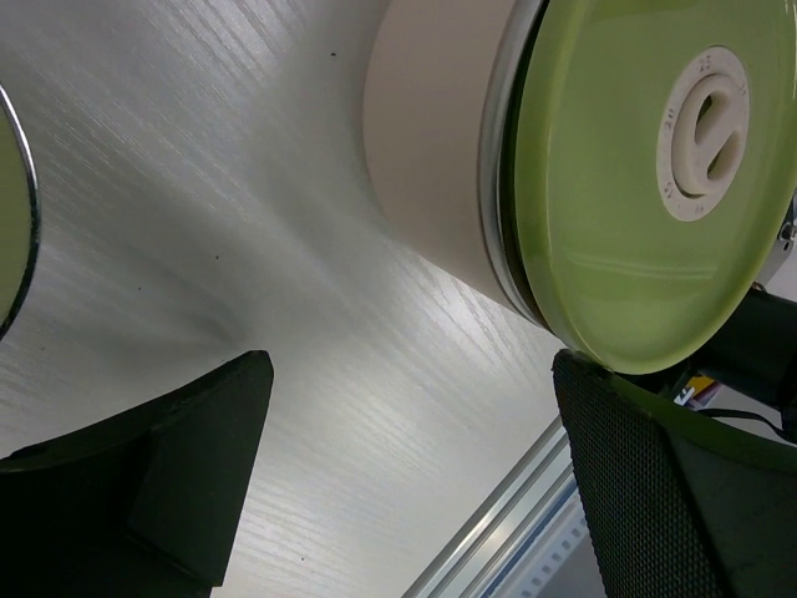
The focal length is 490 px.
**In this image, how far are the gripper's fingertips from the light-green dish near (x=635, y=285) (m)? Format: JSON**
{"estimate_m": 0.067}

